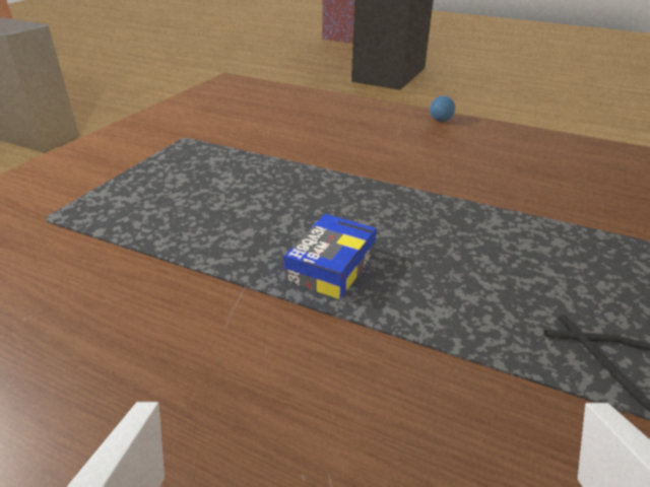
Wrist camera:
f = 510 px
3D distance between point (525,362) and the ball seen at (442,109)	40.7 cm
distance from camera to the ball seen at (442,109)	65.2 cm
depth margin point (1,281) over point (525,362)	6.3 cm
the box seen at (330,256) depth estimate	38.1 cm
viewer distance to point (112,327)	35.6 cm
